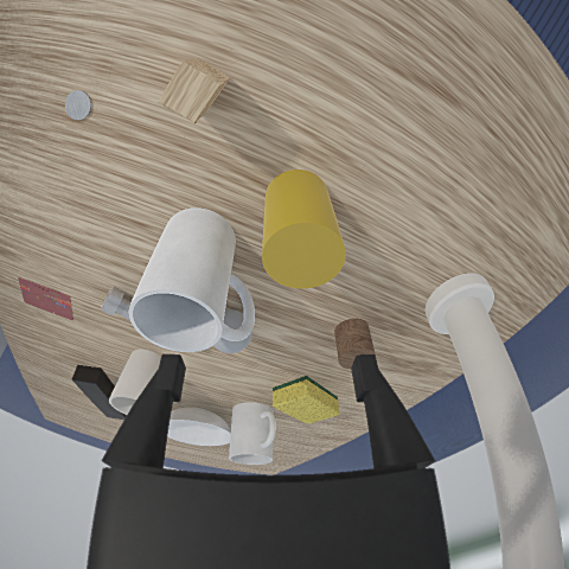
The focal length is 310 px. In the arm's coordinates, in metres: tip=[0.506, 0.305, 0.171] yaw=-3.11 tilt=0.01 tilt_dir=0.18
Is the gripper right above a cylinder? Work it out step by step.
Cylinder: pixel (300, 231)
Spot straight below the gripper: (270, 243)
Error right in the picture ≈ 0.017 m
Error up in the picture ≈ 0.008 m
Picture right, in the arm's axes = (cos(yaw), sin(yaw)) = (cos(-3.11), sin(-3.11)) = (-1.000, -0.032)
Picture up, in the arm's axes = (-sin(yaw), cos(yaw)) = (0.032, -1.000)
Move = error right × picture right + error up × picture up = 0.017 × (-1.000, -0.032) + 0.008 × (0.032, -1.000) = (-0.017, -0.009) m
Target = tip + move = (0.506, 0.305) + (-0.017, -0.009) = (0.489, 0.296) m
Length of the move = √((-0.017)² + (-0.009)²) = 0.019 m
Lined up (within 0.02 m)? 0.019 < 0.02, so yes
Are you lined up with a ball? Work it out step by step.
Ball: pixel (234, 323)
Spot straight below the gripper: (270, 243)
Error right in the picture ≈ -0.037 m
Error up in the picture ≈ -0.138 m
Picture right, in the arm's axes = (cos(yaw), sin(yaw)) = (cos(-3.11), sin(-3.11)) = (-1.000, -0.032)
Picture up, in the arm's axes = (-sin(yaw), cos(yaw)) = (0.032, -1.000)
Move = error right × picture right + error up × picture up = -0.037 × (-1.000, -0.032) + (-0.138) × (0.032, -1.000) = (0.033, 0.139) m
Target = tip + move = (0.506, 0.305) + (0.033, 0.139) = (0.539, 0.444) m
Length of the move = √(0.033² + 0.139²) = 0.143 m
Lined up (within 0.02 m)? 0.143 ≥ 0.02, so no
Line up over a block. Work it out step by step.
Block: pixel (193, 89)
Spot straight below the gripper: (270, 243)
Error right in the picture ≈ -0.046 m
Error up in the picture ≈ 0.088 m
Picture right, in the arm's axes = (cos(yaw), sin(yaw)) = (cos(-3.11), sin(-3.11)) = (-1.000, -0.032)
Picture up, in the arm's axes = (-sin(yaw), cos(yaw)) = (0.032, -1.000)
Move = error right × picture right + error up × picture up = -0.046 × (-1.000, -0.032) + 0.088 × (0.032, -1.000) = (0.049, -0.087) m
Target = tip + move = (0.506, 0.305) + (0.049, -0.087) = (0.555, 0.218) m
Length of the move = √(0.049² + (-0.087)²) = 0.100 m
Lined up before the move (within 0.02 m)? 0.100 ≥ 0.02, so no
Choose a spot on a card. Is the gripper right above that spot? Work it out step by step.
Card: pixel (46, 299)
Spot straight below the gripper: (270, 243)
Error right in the picture ≈ -0.302 m
Error up in the picture ≈ -0.142 m
Picture right, in the arm's axes = (cos(yaw), sin(yaw)) = (cos(-3.11), sin(-3.11)) = (-1.000, -0.032)
Picture up, in the arm's axes = (-sin(yaw), cos(yaw)) = (0.032, -1.000)
Move = error right × picture right + error up × picture up = -0.302 × (-1.000, -0.032) + (-0.142) × (0.032, -1.000) = (0.297, 0.152) m
Target = tip + move = (0.506, 0.305) + (0.297, 0.152) = (0.803, 0.457) m
Length of the move = √(0.297² + 0.152²) = 0.334 m
Lined up (within 0.02 m)? 0.334 ≥ 0.02, so no
